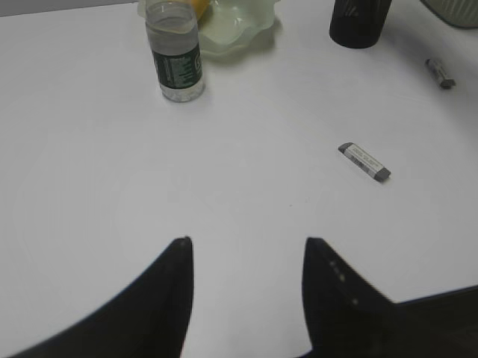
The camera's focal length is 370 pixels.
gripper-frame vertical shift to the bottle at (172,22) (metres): 0.074 up
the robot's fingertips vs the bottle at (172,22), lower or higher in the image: lower
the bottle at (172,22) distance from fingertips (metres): 0.356
